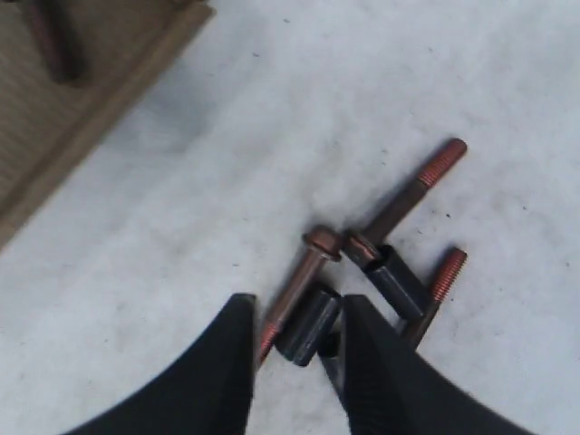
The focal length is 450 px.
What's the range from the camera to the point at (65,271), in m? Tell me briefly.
The depth of the point at (65,271) is 0.177 m.
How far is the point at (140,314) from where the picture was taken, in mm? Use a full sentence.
Along the camera's viewing axis, the point at (140,314) is 188 mm out.
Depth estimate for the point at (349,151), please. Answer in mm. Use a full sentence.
From where the picture was taken, the point at (349,151) is about 197 mm away.
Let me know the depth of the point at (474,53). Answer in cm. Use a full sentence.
From the viewpoint of this photo, the point at (474,53) is 20.2 cm away.
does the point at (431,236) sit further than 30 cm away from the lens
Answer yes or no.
No.
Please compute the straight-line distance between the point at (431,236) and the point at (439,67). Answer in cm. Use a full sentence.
The segment joining the point at (431,236) and the point at (439,67) has a length of 7.8 cm.
